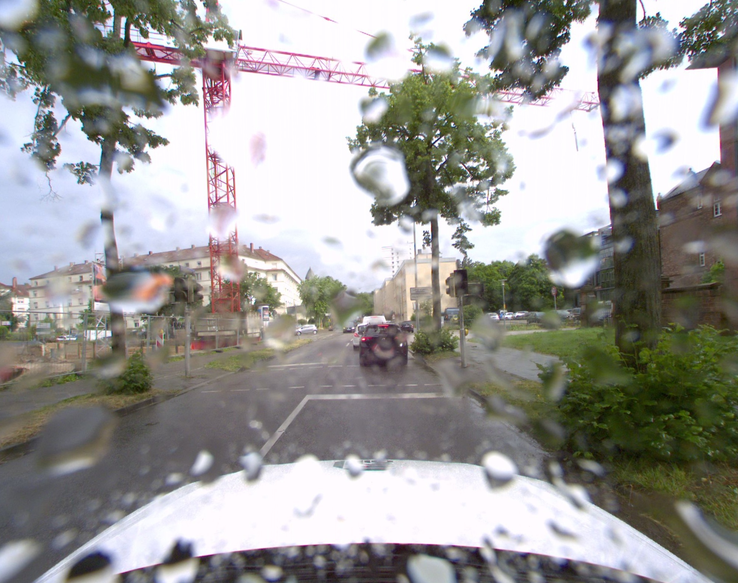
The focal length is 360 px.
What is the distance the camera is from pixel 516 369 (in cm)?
975

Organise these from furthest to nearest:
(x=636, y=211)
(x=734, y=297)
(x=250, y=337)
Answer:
(x=250, y=337)
(x=734, y=297)
(x=636, y=211)

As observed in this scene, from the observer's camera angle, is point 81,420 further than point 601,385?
Yes

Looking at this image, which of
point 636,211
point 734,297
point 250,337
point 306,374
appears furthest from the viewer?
point 250,337

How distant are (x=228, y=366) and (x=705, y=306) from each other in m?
20.4

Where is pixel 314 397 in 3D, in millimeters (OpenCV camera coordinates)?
(-1167, 2224, 7521)

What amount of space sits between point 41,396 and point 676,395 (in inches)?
447

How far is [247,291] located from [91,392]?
3612 cm

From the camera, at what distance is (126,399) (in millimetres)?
7283

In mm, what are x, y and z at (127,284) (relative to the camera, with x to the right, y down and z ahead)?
(-11697, -283, 17336)

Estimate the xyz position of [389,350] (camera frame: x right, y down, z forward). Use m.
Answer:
(0.68, 2.07, 12.71)

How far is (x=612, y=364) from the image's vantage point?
3.88 m

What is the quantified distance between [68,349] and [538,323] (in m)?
62.5

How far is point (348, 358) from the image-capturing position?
605 inches

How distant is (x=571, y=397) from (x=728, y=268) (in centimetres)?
1758

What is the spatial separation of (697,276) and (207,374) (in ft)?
213

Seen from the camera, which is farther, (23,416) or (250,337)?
(250,337)

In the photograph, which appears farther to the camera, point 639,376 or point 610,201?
point 610,201

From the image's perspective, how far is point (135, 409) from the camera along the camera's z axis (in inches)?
283

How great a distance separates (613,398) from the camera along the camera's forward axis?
369 centimetres

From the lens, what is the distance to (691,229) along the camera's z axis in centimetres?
5343

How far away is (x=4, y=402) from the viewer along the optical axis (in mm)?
7154

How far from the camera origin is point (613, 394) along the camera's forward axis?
3.69 metres
